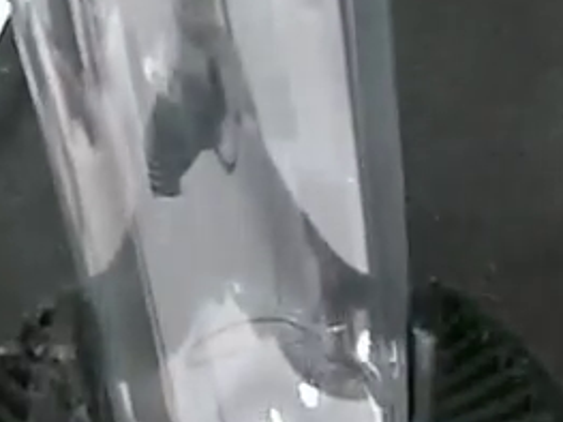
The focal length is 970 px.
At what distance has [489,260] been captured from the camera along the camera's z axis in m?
0.154

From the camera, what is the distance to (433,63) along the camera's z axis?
0.455ft

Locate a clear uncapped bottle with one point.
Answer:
[202, 125]

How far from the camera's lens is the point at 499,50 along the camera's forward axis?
13.7 centimetres

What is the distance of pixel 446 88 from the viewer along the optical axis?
0.140 m

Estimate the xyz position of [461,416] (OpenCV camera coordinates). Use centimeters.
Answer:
(2.0, 2.2, 10.8)

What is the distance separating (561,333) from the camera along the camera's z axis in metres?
0.160

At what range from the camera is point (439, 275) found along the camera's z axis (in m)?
0.155

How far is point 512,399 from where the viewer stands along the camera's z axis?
0.109 metres

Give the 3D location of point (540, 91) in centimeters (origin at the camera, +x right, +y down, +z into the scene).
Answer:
(3.6, -1.7, 14.0)

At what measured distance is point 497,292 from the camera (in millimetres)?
156
